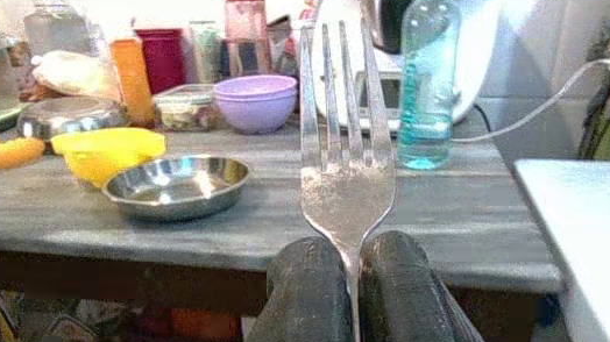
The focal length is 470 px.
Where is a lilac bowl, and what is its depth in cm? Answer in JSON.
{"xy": [267, 114], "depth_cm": 77.8}
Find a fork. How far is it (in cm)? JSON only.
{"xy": [347, 182], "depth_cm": 11.9}
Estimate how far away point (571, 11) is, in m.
0.897
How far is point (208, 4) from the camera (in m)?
1.008
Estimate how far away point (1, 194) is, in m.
0.566
